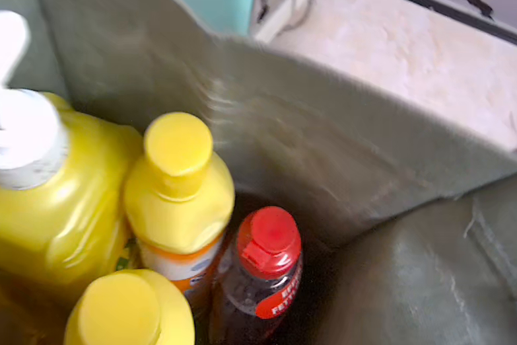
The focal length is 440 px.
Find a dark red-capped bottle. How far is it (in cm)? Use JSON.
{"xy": [261, 264], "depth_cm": 20.4}
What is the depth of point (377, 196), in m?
0.185
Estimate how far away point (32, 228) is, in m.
0.183
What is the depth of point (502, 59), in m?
0.550
